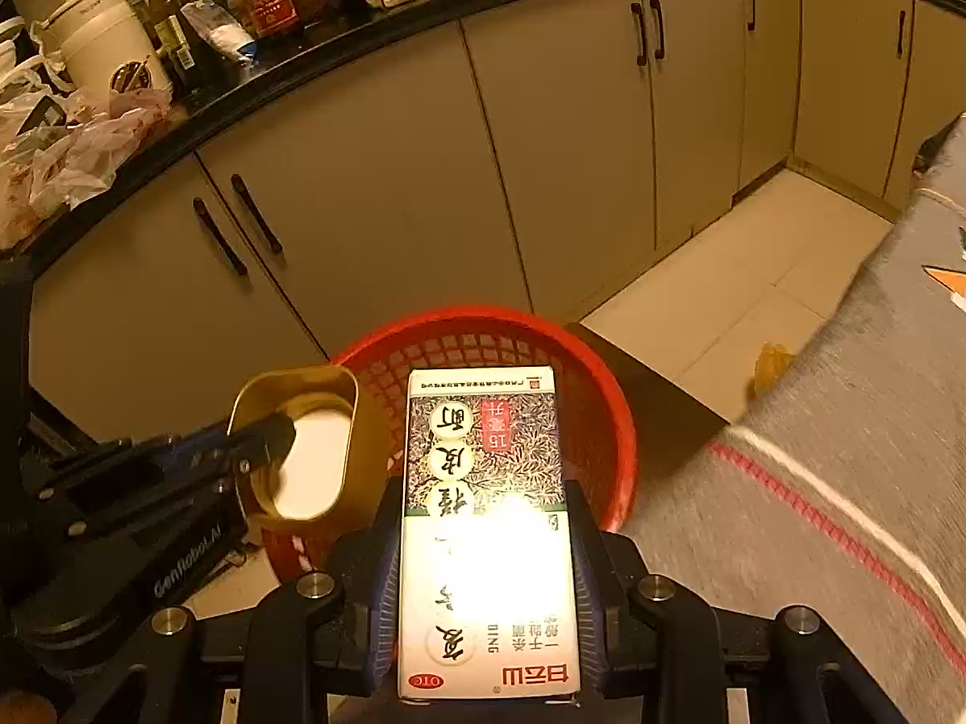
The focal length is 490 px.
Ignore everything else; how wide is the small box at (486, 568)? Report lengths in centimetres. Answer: Around 3.3 centimetres.
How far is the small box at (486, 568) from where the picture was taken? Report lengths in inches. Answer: Around 3.5 inches.
